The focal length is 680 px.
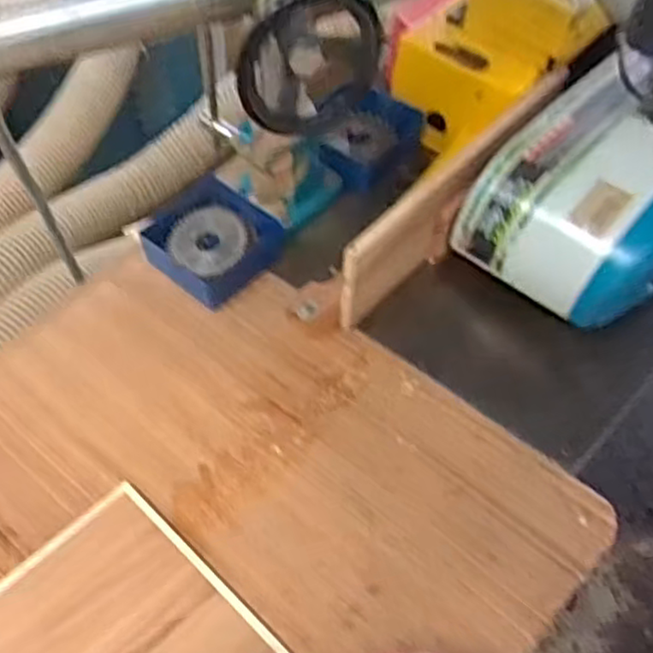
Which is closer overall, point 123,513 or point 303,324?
point 123,513

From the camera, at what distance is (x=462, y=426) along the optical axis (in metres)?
0.885

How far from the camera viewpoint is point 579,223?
0.920 m

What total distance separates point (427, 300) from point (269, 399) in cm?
32.1

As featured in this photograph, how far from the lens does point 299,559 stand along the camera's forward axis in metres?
0.757

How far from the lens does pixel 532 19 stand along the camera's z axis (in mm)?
1088

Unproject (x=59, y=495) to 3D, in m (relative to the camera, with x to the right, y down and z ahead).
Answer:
(-0.332, 0.209, 0.789)

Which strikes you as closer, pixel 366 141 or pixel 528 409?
pixel 528 409

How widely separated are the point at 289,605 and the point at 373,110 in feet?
2.728

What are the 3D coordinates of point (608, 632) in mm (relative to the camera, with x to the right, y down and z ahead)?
(682, 744, 1602)

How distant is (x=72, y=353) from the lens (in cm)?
93.2

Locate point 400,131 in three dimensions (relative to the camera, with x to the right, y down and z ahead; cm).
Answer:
(11.2, -29.7, 120.9)

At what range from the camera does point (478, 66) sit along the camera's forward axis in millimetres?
1141

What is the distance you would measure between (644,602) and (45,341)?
1538mm

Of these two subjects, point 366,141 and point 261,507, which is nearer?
point 261,507

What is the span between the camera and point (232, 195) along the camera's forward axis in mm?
1067

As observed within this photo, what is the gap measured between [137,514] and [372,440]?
0.311m

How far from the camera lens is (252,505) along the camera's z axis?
0.797 metres

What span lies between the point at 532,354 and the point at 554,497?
0.770 feet

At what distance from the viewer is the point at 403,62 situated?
3.943 feet

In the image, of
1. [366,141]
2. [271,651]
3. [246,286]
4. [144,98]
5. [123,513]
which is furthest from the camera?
[144,98]

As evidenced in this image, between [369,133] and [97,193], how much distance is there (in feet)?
1.874

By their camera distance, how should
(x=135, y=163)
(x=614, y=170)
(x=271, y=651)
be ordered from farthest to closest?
(x=135, y=163)
(x=614, y=170)
(x=271, y=651)
